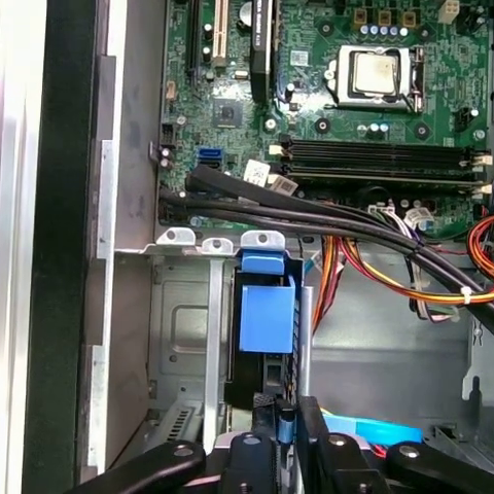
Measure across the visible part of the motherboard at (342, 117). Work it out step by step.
Physical size ~ 24.6 cm
Endpoints: (163, 117), (487, 117)
Size in pixels = 487 - 163 = 324 px
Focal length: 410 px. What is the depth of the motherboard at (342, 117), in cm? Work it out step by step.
Depth = focal length * physical size / size in pixels = 410 * 24.6 / 324 = 31.1 cm
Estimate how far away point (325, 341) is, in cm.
31.6
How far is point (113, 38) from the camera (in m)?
0.153
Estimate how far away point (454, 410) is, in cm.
31.5
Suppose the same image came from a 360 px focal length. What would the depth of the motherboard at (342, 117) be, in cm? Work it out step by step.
Depth = focal length * physical size / size in pixels = 360 * 24.6 / 324 = 27.3 cm
